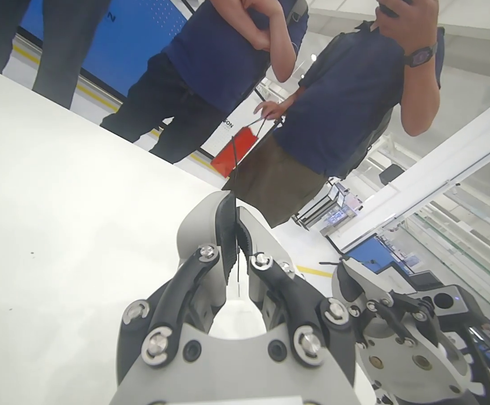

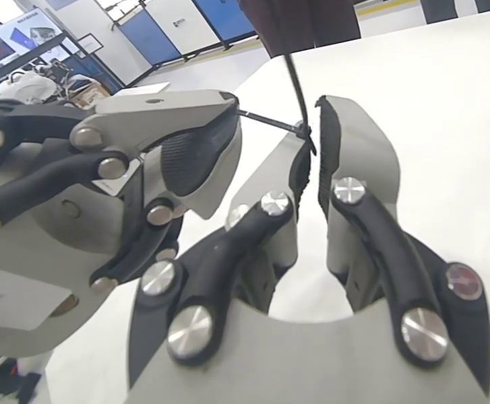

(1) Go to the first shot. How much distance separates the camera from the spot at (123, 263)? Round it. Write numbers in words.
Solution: twenty-three centimetres
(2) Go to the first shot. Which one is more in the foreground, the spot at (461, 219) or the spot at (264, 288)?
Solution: the spot at (264, 288)
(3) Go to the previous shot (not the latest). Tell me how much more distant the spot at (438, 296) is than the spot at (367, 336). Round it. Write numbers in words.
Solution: four centimetres
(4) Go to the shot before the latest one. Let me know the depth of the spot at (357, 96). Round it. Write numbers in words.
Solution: sixty-five centimetres
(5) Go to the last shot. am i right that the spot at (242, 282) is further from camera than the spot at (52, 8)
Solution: no
